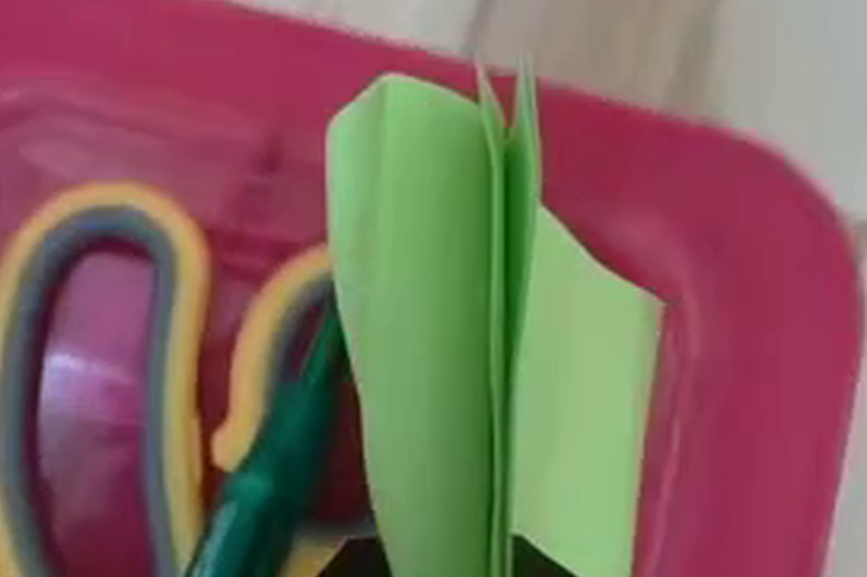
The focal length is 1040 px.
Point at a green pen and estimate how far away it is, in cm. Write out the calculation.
Pixel: (272, 486)
Edge pixels: (214, 504), (292, 540)
Size in the image = √((292 − 214)² + (540 − 504)²) = 86 px
Physical size ≈ 1.2 cm
Depth = focal length × physical size / size in the image = 1040 × 1.2 / 86 = 14.5 cm
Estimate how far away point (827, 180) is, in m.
0.175
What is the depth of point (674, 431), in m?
0.167
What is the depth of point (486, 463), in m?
0.099
